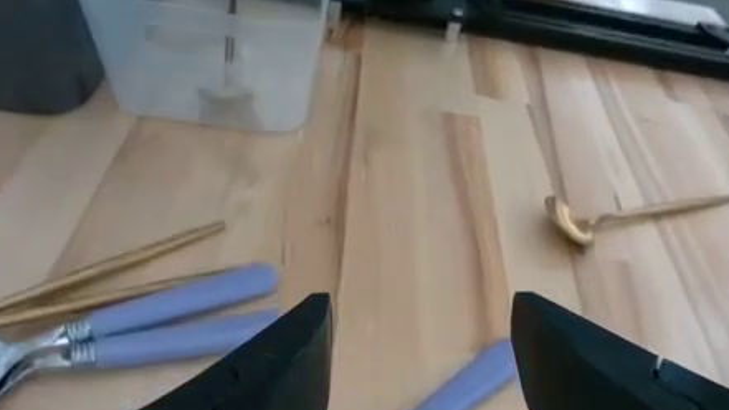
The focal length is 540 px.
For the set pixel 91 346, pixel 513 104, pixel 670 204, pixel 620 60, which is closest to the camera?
pixel 91 346

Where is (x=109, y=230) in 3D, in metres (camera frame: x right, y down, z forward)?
(-0.132, 0.013, 0.280)

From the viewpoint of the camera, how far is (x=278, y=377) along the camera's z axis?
0.067 metres

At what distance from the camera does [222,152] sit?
13.14 inches

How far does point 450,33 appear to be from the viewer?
47.2 centimetres

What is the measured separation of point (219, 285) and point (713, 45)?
0.537m

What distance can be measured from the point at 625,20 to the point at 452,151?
0.976ft

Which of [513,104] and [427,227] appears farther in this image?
[513,104]

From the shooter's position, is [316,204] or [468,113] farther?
[468,113]

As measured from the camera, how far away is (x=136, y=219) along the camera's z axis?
28.8 cm

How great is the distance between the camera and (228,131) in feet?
1.142

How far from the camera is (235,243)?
0.939 feet

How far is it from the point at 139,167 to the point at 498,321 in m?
0.220

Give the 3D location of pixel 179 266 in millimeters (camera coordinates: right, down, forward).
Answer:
(-93, 31, 271)

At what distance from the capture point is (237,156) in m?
0.333

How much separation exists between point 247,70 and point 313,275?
12.7cm

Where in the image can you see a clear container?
(210,19)

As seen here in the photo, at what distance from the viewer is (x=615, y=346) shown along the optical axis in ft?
0.256
